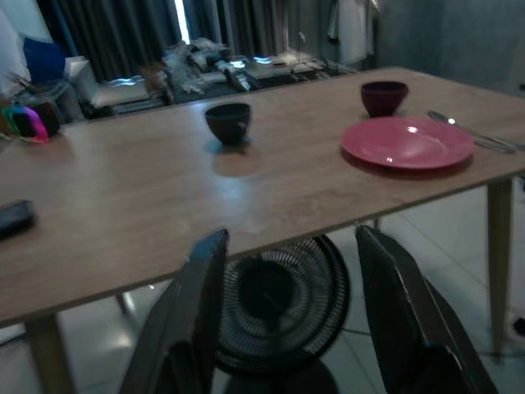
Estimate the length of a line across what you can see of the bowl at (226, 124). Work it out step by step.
Physical span ≈ 7.8 cm
Edges: (207, 124), (249, 124)
Span in the image = 249 - 207 = 42 px
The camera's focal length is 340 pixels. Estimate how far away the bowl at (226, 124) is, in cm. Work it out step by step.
Distance from the camera = focal length · physical span / span in the image = 340 · 7.8 / 42 = 63.1 cm
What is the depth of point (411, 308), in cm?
7.2
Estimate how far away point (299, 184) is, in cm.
50.9
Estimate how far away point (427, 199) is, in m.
0.445
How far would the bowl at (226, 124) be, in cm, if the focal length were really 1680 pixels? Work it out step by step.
Distance from the camera = focal length · physical span / span in the image = 1680 · 7.8 / 42 = 312.0 cm
